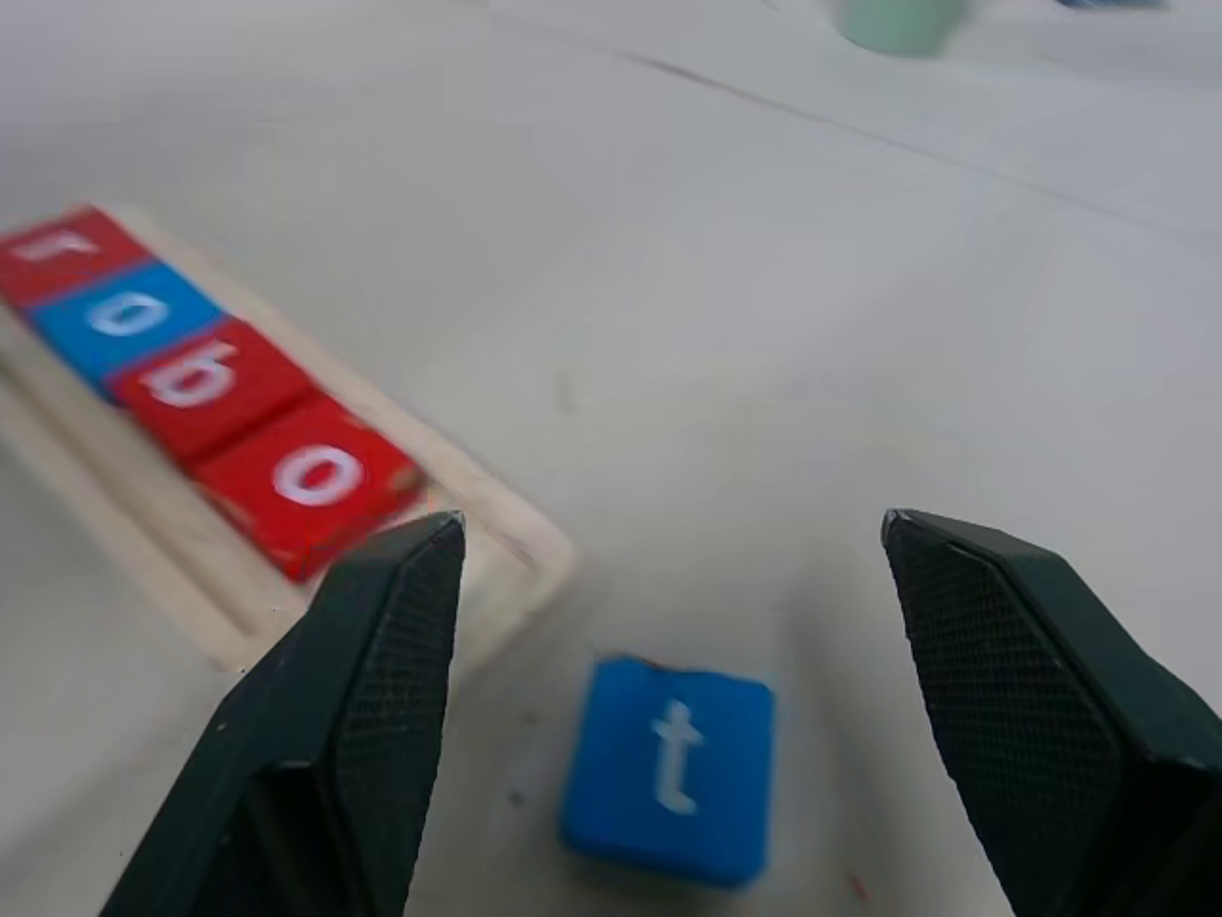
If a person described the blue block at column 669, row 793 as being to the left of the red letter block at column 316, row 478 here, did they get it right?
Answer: No.
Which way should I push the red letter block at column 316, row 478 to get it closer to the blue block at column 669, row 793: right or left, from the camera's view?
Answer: Right.
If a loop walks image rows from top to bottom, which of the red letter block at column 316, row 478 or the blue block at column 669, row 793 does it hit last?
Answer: The blue block.
